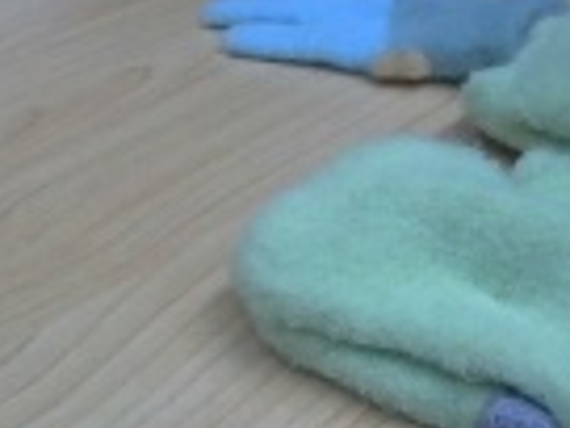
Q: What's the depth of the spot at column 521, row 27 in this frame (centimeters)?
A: roughly 29.2 centimeters
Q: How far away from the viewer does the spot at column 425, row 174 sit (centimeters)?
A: roughly 19.7 centimeters
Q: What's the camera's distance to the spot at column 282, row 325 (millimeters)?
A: roughly 184 millimeters
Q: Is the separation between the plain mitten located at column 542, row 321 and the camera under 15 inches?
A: yes
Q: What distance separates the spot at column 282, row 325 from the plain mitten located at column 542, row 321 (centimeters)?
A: roughly 5.1 centimeters
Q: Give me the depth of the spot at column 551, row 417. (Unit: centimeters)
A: roughly 15.8 centimeters
